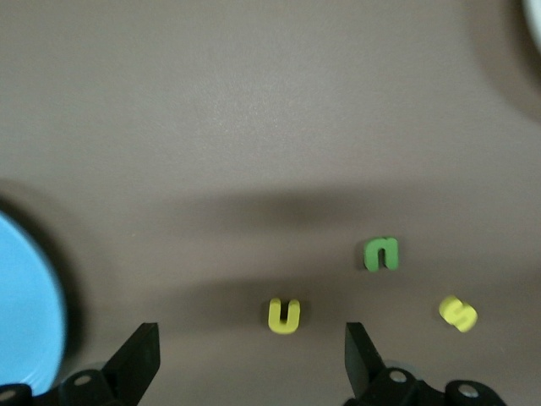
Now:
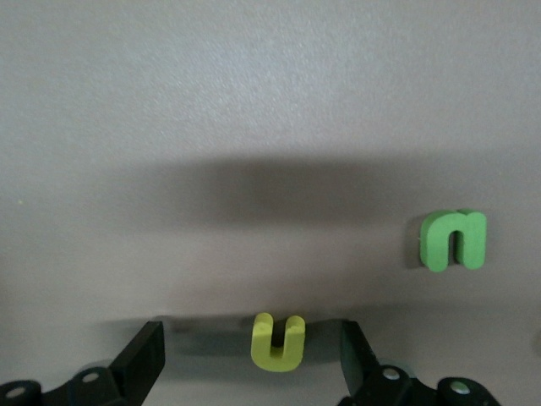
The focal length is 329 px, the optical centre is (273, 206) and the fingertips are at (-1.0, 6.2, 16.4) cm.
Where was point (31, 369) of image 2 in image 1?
[129, 327]
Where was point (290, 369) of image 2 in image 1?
[291, 331]
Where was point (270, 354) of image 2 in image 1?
[279, 323]
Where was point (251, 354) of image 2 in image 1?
[268, 323]
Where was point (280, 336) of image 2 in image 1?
[285, 312]
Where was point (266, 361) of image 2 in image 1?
[277, 327]
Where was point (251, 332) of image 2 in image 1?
[268, 311]
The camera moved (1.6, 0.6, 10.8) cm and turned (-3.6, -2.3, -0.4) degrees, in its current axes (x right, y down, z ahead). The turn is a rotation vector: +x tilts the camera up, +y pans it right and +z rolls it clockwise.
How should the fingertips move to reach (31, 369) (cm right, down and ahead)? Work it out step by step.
In image 1: (129, 327)
Lens distortion: small
Without the rotation = (129, 327) rotated by (3.6, 2.3, 0.4) degrees = (146, 301)
Parallax in x = 146 - 31 = 115 px
Pixels from centre = 146 - 273 = -127 px
Depth = (focal length * move right - pixels from centre * move ahead) / parallax = (329 * 1.6 - (-127) * 10.8) / 115 = (526.4 - (-1371.6)) / 115 = 1898 / 115 = 16.5 cm
Right of the camera = (x - centre x) * depth / focal length = (31 - 273) * 16.5 / 329 = -12.1 cm
Down from the camera = (y - centre y) * depth / focal length = (369 - 206) * 16.5 / 329 = 8.2 cm
Offset = (right, down, depth) - fingertips = (-12.1, 8.2, 16.5) - (-1.0, 6.2, 16.4) = (-11.1, 2.0, 0.1) cm
Between the fingers? no
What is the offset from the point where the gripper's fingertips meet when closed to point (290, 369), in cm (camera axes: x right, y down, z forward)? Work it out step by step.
In image 1: (291, 331)
Lens distortion: small
Without the rotation = (291, 331) rotated by (3.6, 2.3, 0.4) degrees = (303, 308)
Parallax in y = 308 - 369 = -61 px
Pixels from centre = 308 - 206 = 102 px
Depth = (focal length * move down - pixels from centre * move ahead) / parallax = (329 * 0.6 - 102 * 10.8) / (-61) = (197.4 - 1101.6) / (-61) = -904.2 / (-61) = 14.8 cm
Right of the camera = (x - centre x) * depth / focal length = (290 - 273) * 14.8 / 329 = 0.8 cm
Down from the camera = (y - centre y) * depth / focal length = (369 - 206) * 14.8 / 329 = 7.3 cm
Offset = (right, down, depth) - fingertips = (0.8, 7.3, 14.8) - (-1.0, 6.2, 16.4) = (1.8, 1.1, -1.6) cm
Between the fingers? maybe
